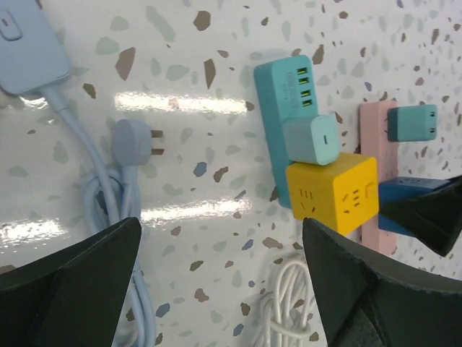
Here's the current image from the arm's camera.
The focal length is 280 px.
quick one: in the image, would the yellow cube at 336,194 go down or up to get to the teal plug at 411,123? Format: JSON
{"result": "up"}
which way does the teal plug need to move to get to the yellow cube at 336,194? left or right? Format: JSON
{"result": "left"}
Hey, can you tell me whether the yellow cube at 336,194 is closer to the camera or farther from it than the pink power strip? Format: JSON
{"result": "closer"}
